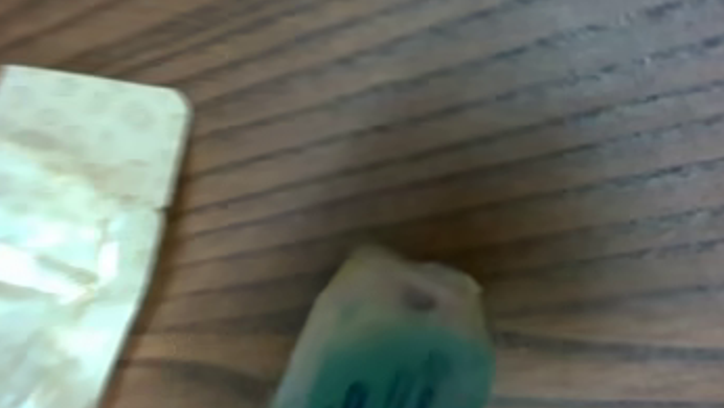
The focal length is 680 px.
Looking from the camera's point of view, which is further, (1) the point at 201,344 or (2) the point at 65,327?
(1) the point at 201,344

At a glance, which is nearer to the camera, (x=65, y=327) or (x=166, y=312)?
(x=65, y=327)

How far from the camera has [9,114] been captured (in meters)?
0.140

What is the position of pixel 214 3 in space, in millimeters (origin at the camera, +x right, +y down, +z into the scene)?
(-33, -44, 149)

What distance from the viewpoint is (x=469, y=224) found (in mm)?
140

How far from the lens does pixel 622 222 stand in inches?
5.30

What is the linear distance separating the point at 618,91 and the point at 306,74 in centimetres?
6.1

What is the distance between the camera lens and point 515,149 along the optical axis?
0.138 m

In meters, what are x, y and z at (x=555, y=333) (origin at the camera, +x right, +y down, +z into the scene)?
(0.038, 0.026, 0.137)

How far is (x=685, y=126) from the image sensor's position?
0.132 metres

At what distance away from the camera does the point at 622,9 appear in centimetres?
13.3

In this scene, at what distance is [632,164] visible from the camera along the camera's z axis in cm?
13.4

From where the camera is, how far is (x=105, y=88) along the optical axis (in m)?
0.146

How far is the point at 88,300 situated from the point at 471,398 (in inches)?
3.21

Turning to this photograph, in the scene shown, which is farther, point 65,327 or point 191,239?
point 191,239

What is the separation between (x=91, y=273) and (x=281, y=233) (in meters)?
0.041

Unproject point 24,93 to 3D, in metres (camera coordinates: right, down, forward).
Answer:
(-0.075, -0.025, 0.143)

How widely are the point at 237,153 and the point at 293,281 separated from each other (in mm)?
31

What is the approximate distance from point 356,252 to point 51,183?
0.065m

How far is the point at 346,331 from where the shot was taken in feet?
0.295

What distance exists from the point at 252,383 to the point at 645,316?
0.270ft
